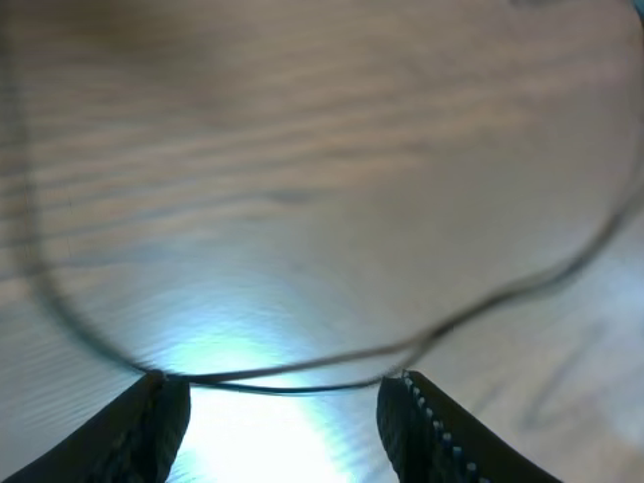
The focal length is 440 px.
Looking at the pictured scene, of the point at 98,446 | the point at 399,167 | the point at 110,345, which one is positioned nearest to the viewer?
the point at 98,446

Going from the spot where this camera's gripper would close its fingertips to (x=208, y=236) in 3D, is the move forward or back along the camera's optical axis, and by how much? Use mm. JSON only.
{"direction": "forward", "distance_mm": 136}

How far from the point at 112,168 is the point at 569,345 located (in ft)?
1.160

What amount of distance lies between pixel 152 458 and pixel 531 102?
32.0 cm

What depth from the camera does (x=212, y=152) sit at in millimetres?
226

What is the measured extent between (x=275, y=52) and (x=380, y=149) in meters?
0.083

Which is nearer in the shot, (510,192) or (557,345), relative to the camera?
(510,192)

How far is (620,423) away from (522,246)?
206 mm

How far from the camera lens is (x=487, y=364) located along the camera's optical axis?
325 mm

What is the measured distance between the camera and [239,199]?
0.771 ft

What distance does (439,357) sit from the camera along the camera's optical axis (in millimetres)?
306

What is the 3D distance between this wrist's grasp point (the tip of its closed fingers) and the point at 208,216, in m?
0.151

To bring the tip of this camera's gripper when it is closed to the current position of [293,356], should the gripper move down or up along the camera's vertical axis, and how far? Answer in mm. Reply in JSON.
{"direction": "down", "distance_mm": 35}

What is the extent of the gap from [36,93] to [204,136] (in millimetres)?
79

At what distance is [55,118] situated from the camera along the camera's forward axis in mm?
194

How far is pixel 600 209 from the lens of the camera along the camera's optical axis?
1.155ft

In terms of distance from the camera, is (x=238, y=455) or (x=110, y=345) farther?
(x=238, y=455)

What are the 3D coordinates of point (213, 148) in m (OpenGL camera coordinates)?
(-0.057, 0.049, -0.226)

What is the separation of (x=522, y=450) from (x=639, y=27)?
333 mm

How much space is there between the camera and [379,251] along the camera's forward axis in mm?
275

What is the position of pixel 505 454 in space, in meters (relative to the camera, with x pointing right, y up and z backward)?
(0.026, -0.031, -0.065)

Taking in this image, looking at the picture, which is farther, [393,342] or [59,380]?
[393,342]

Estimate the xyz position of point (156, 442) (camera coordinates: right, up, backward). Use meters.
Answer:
(-0.034, -0.041, -0.086)

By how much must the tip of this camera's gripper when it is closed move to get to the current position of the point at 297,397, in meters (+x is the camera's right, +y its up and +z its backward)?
(-0.006, -0.061, -0.170)

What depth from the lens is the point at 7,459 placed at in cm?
20.2

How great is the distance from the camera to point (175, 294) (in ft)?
0.744

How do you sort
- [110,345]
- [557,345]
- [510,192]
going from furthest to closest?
[557,345]
[510,192]
[110,345]
